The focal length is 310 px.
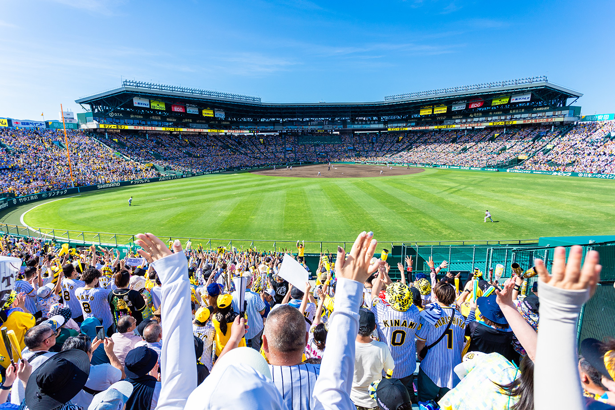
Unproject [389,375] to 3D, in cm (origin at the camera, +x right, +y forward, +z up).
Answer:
(103, 386, -216)

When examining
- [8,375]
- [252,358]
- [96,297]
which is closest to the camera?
[252,358]

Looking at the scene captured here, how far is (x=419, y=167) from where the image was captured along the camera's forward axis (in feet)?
214

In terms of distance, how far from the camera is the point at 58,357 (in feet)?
9.36

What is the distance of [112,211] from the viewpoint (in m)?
29.3

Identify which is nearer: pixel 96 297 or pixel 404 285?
pixel 404 285

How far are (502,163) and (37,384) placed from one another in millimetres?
69259

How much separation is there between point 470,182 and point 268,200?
28.3 meters

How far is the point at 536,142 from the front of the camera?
60562mm

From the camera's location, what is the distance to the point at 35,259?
10.3m

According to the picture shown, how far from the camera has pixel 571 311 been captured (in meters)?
1.31

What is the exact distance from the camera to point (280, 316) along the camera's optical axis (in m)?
2.35

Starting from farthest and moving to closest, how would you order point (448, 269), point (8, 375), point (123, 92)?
point (123, 92) → point (448, 269) → point (8, 375)

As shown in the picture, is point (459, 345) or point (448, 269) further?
point (448, 269)

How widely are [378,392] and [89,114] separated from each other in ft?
250

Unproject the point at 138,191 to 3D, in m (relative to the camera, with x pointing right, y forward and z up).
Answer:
(-22.39, 40.38, 1.79)

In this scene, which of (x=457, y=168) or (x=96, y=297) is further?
(x=457, y=168)

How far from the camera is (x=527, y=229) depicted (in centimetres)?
2095

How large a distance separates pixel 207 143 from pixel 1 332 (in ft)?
259

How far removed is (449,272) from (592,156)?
57835 millimetres

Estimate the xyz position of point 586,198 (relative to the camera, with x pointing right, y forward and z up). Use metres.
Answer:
(26.89, 29.41, 0.58)

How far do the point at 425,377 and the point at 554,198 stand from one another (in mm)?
34057

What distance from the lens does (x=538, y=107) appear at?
67000 mm
